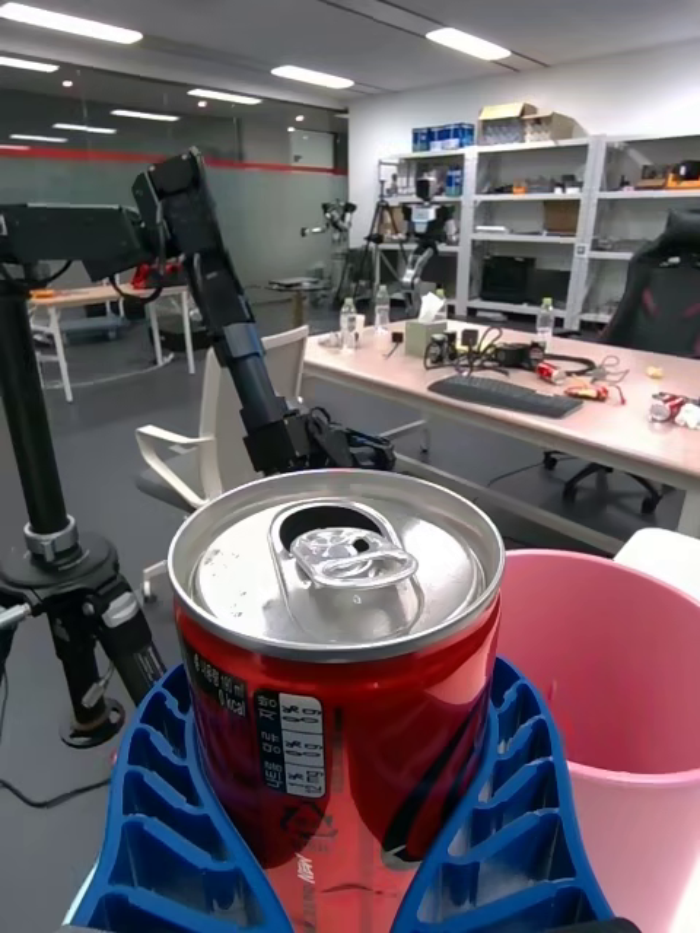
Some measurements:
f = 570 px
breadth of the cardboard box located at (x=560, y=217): 367 mm.
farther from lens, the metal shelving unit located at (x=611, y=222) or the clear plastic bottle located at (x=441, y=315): The metal shelving unit.
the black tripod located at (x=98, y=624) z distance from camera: 520 mm.
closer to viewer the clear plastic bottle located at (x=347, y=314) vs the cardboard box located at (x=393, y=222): The clear plastic bottle.
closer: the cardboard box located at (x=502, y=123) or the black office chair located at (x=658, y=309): The black office chair.
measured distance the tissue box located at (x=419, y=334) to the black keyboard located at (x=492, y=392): 575 mm.
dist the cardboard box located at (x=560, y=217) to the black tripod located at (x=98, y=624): 7072 mm.
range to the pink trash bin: 353 mm.
